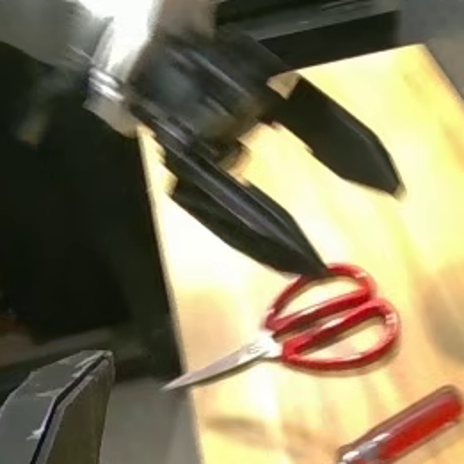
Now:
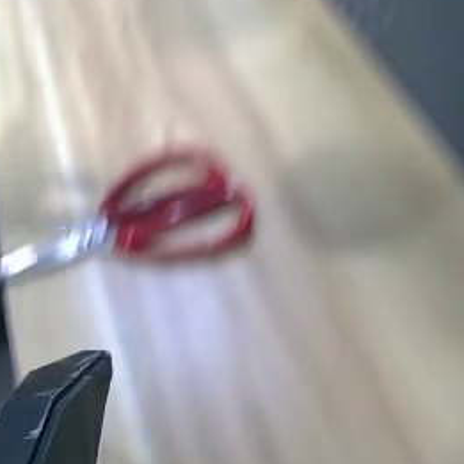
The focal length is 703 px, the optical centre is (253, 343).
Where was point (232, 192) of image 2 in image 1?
[376, 303]
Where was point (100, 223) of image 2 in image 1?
[266, 329]
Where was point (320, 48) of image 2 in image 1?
[457, 155]
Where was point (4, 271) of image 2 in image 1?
[187, 378]
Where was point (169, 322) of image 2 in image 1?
[325, 423]
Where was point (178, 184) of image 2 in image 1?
[330, 292]
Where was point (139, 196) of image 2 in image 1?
[297, 304]
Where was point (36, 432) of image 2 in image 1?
on the gripper
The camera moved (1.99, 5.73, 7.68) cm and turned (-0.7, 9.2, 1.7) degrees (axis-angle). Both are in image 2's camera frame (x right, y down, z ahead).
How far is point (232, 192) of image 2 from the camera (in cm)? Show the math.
Same point in image 1: (376, 303)
Lens distortion: small
With the camera's turn undone = (376, 303) rotated by (0.7, -9.2, -1.7) degrees = (261, 293)
Shift in y = 293 − 192 = 101 px
Pixels from centre = 293 − 343 = -50 px
Depth = (focal length × move down − pixels from centre × move ahead) / shift = (703 × 5.73 − (-50) × 7.68) / 101 = (4028.19 − (-384)) / 101 = 4412.19 / 101 = 43.7 cm
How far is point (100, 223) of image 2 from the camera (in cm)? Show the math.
Same point in image 1: (266, 329)
Lens distortion: small
With the camera's turn undone = (266, 329) rotated by (0.7, -9.2, -1.7) degrees = (152, 322)
Shift in y = 322 − 223 = 99 px
Pixels from centre = 322 − 343 = -21 px
Depth = (focal length × move down − pixels from centre × move ahead) / shift = (703 × 5.73 − (-21) × 7.68) / 99 = (4028.19 − (-161.28)) / 99 = 4189.47 / 99 = 42.3 cm
